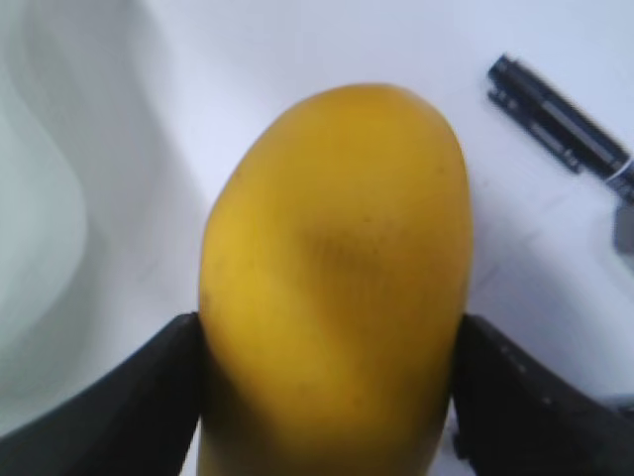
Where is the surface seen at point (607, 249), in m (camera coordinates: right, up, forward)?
(0.091, -0.009, 0.153)

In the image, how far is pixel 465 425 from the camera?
0.11m

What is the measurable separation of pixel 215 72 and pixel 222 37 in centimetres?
1.2

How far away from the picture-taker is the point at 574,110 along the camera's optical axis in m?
0.15

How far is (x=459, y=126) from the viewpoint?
15.7 centimetres

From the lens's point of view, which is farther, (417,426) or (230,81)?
(230,81)

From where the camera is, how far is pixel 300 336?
88mm

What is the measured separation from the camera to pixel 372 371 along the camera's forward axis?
8.8 centimetres

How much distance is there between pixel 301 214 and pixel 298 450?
0.140 feet

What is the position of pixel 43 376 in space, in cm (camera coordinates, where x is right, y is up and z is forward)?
(-9.4, -5.3, 16.8)

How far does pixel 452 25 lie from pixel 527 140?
0.143 ft

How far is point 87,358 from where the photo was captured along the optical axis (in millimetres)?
167

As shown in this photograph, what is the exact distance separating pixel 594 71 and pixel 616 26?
0.01 metres

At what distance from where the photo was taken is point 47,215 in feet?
0.55

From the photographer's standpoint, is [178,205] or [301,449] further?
[178,205]

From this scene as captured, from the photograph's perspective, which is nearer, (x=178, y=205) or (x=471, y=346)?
(x=471, y=346)

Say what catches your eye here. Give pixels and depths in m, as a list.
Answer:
- fruit (338,269): 0.091 m

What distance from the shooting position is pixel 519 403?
0.276ft
